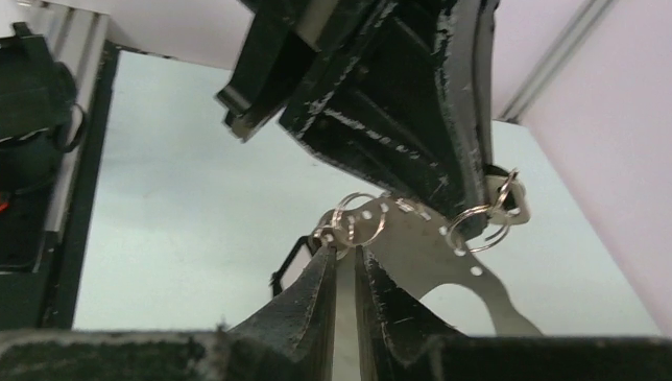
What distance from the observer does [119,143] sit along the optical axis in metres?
0.492

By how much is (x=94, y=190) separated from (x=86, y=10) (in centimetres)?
31.7

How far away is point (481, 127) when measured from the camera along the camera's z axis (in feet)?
0.486

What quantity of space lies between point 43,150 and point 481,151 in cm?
38.4

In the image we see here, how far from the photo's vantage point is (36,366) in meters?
0.033

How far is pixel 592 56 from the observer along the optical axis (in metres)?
0.747

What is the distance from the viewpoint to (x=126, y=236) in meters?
0.420

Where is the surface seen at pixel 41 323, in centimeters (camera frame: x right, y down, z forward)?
(-22.8, 10.3, 34.6)

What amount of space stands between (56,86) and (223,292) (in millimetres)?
215

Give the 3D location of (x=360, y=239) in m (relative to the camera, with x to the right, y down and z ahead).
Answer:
(0.009, 0.018, 0.164)

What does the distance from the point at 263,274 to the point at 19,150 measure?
0.230 metres

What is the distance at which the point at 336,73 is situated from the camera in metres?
0.129

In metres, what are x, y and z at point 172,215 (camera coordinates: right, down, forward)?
(-0.164, 0.025, 0.453)

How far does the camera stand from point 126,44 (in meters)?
0.662

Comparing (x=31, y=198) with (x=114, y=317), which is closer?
(x=114, y=317)

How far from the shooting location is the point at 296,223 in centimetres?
49.9

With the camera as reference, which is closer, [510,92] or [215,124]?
[215,124]

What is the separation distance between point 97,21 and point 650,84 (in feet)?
2.591

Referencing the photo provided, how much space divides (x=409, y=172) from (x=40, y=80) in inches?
12.01

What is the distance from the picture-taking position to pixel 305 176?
0.555 metres

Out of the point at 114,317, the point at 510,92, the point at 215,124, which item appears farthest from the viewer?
the point at 510,92

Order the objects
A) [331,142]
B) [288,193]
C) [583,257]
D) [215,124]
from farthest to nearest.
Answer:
[583,257] → [215,124] → [288,193] → [331,142]

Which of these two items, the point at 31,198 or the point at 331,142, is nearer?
the point at 331,142
